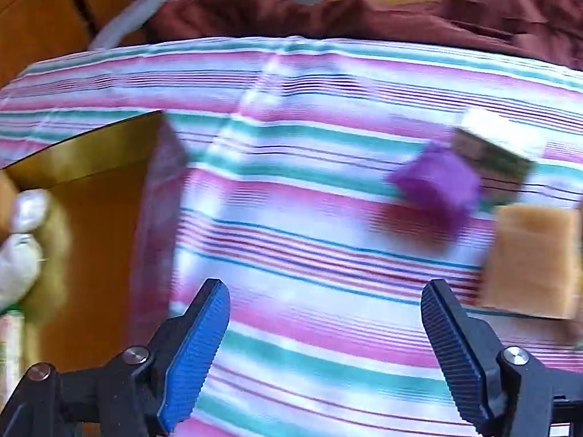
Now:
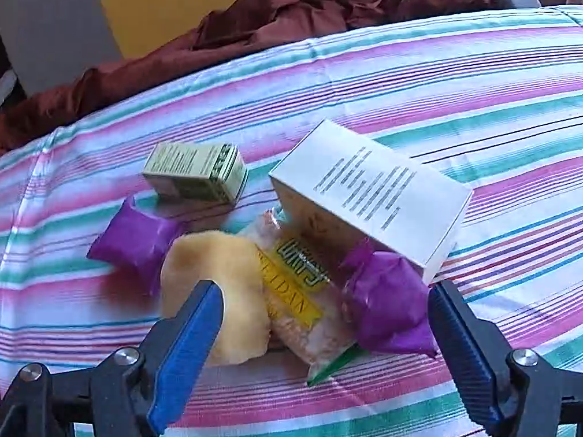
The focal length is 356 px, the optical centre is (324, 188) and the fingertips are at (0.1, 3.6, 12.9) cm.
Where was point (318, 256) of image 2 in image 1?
out of view
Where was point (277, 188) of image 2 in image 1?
out of view
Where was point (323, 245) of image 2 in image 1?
out of view
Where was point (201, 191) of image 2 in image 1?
[507, 165]
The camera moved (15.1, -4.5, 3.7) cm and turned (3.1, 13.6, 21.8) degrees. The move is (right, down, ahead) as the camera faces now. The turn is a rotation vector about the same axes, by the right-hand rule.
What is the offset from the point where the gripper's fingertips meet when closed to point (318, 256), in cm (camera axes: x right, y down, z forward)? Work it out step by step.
Match in image 1: out of view, so can't triangulate
Depth by eye ≈ 19.2 cm
Right of the camera = (x − centre x) × depth ÷ focal length = (318 − 324) × 19.2 ÷ 356 = -0.3 cm
Down from the camera = (y − centre y) × depth ÷ focal length = (256 − 188) × 19.2 ÷ 356 = 3.7 cm
From the fingertips = (right, down, depth) − fingertips = (-0.3, 3.7, 19.2) − (0.1, 3.6, 12.9) = (-0.4, 0.1, 6.3) cm
Between the fingers? no
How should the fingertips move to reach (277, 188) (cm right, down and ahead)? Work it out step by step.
Match in image 1: out of view, so can't triangulate
Depth by eye ≈ 19.7 cm
Right of the camera = (x − centre x) × depth ÷ focal length = (277 − 324) × 19.7 ÷ 356 = -2.6 cm
Down from the camera = (y − centre y) × depth ÷ focal length = (188 − 188) × 19.7 ÷ 356 = 0.0 cm
From the fingertips = (right, down, depth) − fingertips = (-2.6, 0.0, 19.7) − (0.1, 3.6, 12.9) = (-2.7, -3.6, 6.8) cm
Between the fingers? no
